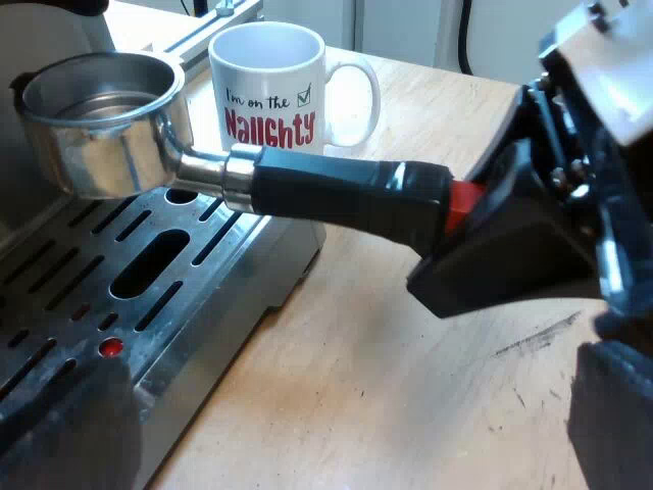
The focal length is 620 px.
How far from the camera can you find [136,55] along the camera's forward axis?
0.249m

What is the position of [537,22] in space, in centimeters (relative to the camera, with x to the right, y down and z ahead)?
(39.8, -46.8, 122.9)

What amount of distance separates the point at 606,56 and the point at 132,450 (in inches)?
5.67

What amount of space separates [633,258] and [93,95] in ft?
0.682

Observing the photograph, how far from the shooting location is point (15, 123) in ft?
1.052

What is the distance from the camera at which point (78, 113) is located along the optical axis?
24.5 centimetres

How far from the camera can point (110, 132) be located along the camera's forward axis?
0.210 metres

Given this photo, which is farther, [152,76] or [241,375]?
[241,375]

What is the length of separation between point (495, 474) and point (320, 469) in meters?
0.085

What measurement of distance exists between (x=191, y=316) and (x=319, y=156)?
0.114m

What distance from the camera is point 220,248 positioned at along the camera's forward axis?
333 mm

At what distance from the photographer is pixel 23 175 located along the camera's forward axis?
33.2 cm

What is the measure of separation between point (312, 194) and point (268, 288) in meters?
0.134

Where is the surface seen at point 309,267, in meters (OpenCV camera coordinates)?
(-0.017, 0.005, 0.406)

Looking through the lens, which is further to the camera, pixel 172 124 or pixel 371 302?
pixel 371 302

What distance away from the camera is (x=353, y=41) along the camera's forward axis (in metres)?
1.299

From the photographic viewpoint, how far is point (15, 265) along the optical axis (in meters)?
0.319

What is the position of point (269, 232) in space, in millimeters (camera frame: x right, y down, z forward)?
(-36, -16, 347)

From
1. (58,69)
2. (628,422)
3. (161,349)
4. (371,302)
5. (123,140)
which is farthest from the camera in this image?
(371,302)

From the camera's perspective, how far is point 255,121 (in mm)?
433

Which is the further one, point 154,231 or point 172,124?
point 154,231

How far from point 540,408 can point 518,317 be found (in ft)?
0.213

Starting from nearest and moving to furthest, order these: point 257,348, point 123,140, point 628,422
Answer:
point 628,422, point 123,140, point 257,348
